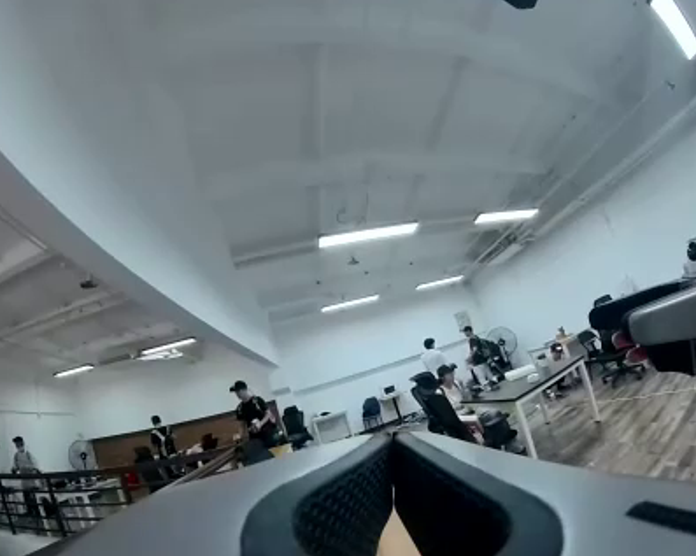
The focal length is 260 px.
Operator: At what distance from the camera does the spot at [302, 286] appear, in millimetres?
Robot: 5583 mm.
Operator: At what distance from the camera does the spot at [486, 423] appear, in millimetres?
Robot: 1861 mm.
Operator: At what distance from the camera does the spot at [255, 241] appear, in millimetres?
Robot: 4027 mm.
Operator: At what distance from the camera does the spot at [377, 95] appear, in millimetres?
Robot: 2455 mm.
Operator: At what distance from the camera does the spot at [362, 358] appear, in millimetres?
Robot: 6234 mm.
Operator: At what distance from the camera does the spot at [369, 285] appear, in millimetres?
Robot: 6334 mm.
